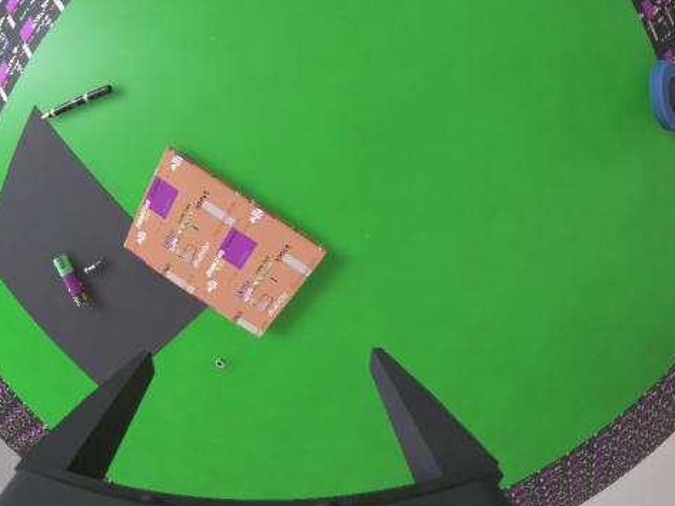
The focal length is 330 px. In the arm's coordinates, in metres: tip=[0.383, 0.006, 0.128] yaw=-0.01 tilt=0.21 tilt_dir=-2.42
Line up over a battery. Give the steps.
Battery: pixel (70, 279)
Spot straight below the gripper: (300, 227)
Offset right in the image ~ -0.276 m
Offset up in the image ~ -0.066 m
Image right, in the arm's axes = (cos(yaw), sin(yaw)) = (cos(-0.01), sin(-0.01)) = (1.000, -0.010)
Image up, in the arm's axes = (-sin(yaw), cos(yaw)) = (0.010, 1.000)
Move = offset right * image right + offset up * image up = -0.276 * (1.000, -0.010) + (-0.066) * (0.010, 1.000) = (-0.277, -0.063) m
New position = tip + move = (0.383, 0.006) + (-0.277, -0.063) = (0.106, -0.057) m
Distance to move = sqrt((-0.277)**2 + (-0.063)**2) = 0.284 m
Lined up before moving (within 0.02 m)? 0.284 >= 0.02, so no
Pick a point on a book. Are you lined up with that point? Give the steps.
Book: pixel (220, 243)
Spot straight below the gripper: (300, 227)
Offset right in the image ~ -0.072 m
Offset up in the image ~ -0.014 m
Image right, in the arm's axes = (cos(yaw), sin(yaw)) = (cos(-0.01), sin(-0.01)) = (1.000, -0.010)
Image up, in the arm's axes = (-sin(yaw), cos(yaw)) = (0.010, 1.000)
Move = offset right * image right + offset up * image up = -0.072 * (1.000, -0.010) + (-0.014) * (0.010, 1.000) = (-0.072, -0.013) m
New position = tip + move = (0.383, 0.006) + (-0.072, -0.013) = (0.311, -0.007) m
Distance to move = sqrt((-0.072)**2 + (-0.013)**2) = 0.073 m
Lined up (within 0.02 m)? 0.073 >= 0.02, so no
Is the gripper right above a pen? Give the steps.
Pen: pixel (79, 102)
Spot straight below the gripper: (300, 227)
Offset right in the image ~ -0.223 m
Offset up in the image ~ 0.134 m
Image right, in the arm's axes = (cos(yaw), sin(yaw)) = (cos(-0.01), sin(-0.01)) = (1.000, -0.010)
Image up, in the arm's axes = (-sin(yaw), cos(yaw)) = (0.010, 1.000)
Move = offset right * image right + offset up * image up = -0.223 * (1.000, -0.010) + 0.134 * (0.010, 1.000) = (-0.222, 0.136) m
New position = tip + move = (0.383, 0.006) + (-0.222, 0.136) = (0.161, 0.142) m
Distance to move = sqrt((-0.222)**2 + 0.136**2) = 0.260 m
Lined up (within 0.02 m)? 0.260 >= 0.02, so no
